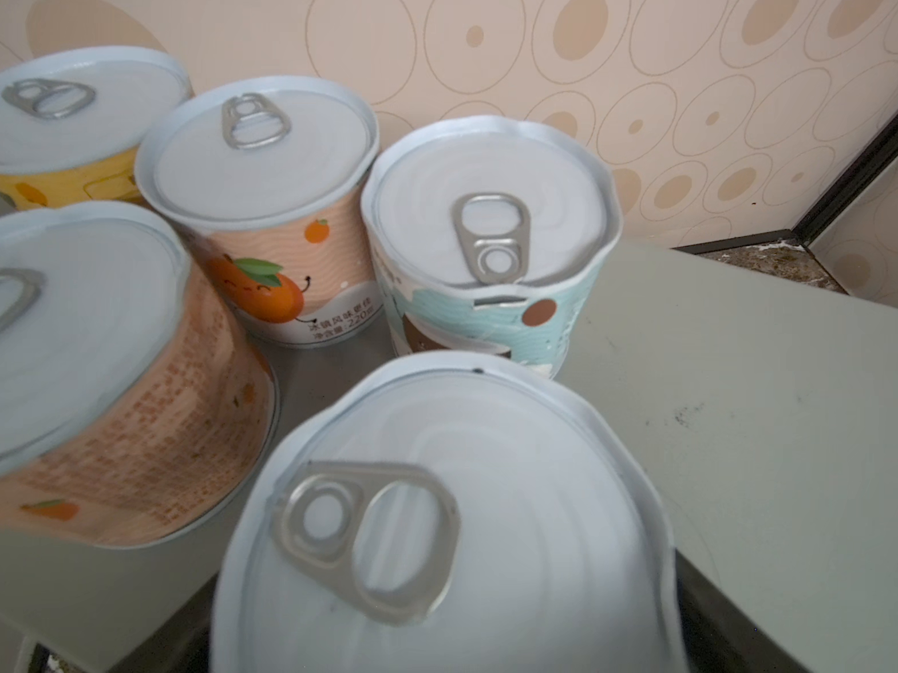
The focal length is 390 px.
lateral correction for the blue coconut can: 11 millimeters to the right
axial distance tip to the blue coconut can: 54 millimeters
